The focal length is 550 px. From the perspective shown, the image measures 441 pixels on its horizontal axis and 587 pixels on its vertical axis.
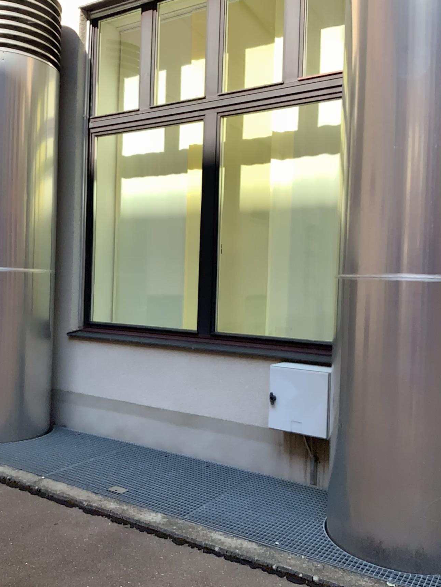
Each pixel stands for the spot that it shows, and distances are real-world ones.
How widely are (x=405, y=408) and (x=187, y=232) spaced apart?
2.77 meters

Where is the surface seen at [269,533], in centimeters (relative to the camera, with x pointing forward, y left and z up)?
(275, -25, -121)

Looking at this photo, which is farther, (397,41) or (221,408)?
(221,408)

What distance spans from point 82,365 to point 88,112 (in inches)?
87.6

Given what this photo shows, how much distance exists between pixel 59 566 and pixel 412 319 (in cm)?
194

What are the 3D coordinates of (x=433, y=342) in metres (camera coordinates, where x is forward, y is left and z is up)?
(2.41, -0.94, -0.22)

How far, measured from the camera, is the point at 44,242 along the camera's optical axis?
4381mm

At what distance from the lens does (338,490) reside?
2.66m

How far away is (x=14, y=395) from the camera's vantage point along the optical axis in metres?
4.26

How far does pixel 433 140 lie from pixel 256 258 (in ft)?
7.03

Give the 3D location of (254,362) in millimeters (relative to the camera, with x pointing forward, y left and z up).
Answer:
(3808, -235, -483)

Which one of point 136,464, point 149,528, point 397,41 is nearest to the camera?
point 397,41

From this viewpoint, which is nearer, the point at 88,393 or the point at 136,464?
the point at 136,464

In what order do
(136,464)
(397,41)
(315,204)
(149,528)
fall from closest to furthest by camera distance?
(397,41) → (149,528) → (136,464) → (315,204)

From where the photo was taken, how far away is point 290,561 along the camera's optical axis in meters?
2.50

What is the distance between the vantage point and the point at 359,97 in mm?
2566

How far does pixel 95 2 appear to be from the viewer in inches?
182

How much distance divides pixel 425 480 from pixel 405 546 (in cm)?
32

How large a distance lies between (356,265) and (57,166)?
10.3 ft

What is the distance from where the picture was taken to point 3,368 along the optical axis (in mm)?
4202

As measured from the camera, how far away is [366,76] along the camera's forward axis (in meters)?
2.53

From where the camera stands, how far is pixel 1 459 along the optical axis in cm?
373

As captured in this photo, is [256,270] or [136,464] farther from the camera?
[256,270]
